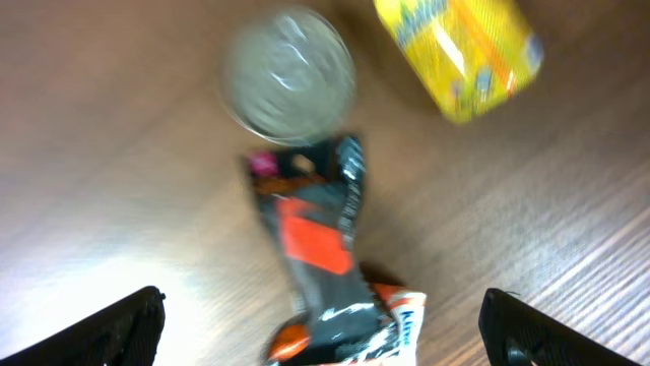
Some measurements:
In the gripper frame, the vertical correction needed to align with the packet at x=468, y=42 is 6.7 centimeters up.
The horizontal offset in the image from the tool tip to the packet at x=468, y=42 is 7.7 centimeters to the right.
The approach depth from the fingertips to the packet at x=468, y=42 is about 11.7 centimeters.
